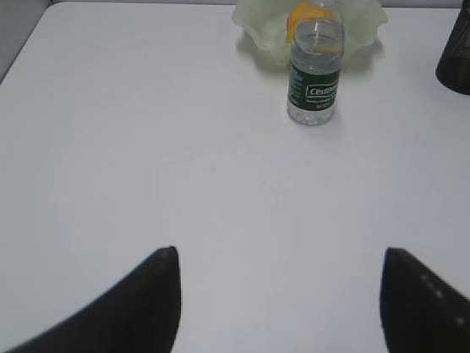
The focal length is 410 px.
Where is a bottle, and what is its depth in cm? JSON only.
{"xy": [318, 37], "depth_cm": 43.1}
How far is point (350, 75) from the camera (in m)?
0.577
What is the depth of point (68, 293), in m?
0.352
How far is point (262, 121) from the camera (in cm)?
50.5
